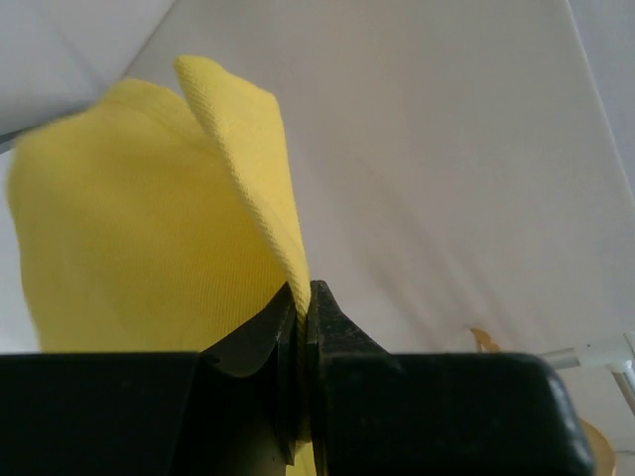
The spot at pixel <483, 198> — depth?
57 centimeters, roughly.
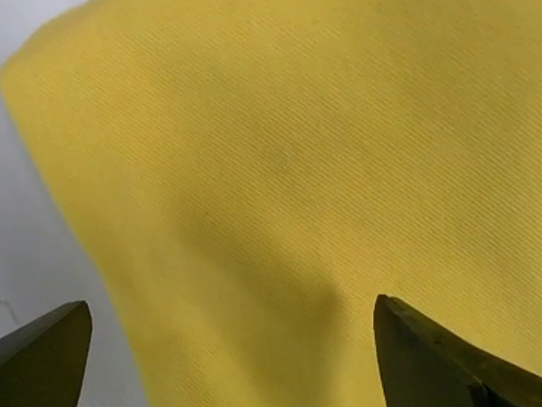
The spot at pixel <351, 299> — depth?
18 centimeters, roughly.
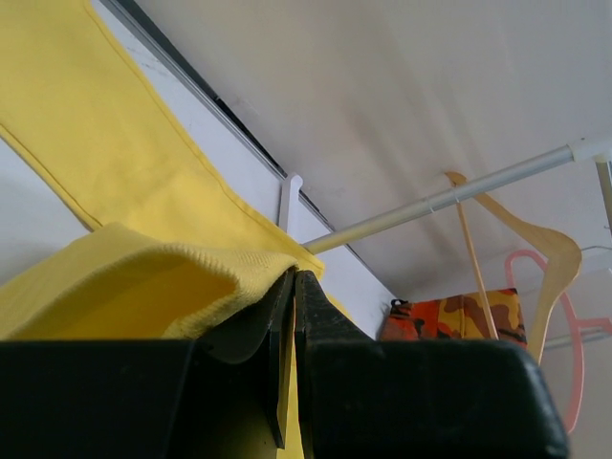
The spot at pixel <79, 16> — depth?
46 centimeters, roughly.
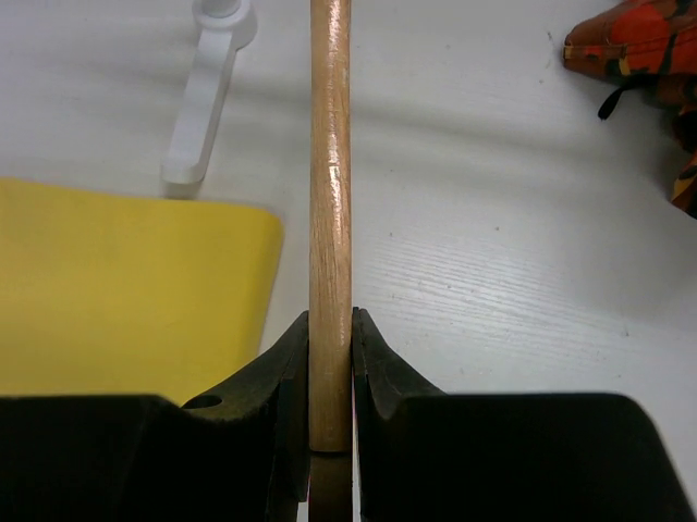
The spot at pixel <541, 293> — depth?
33 centimeters, roughly.
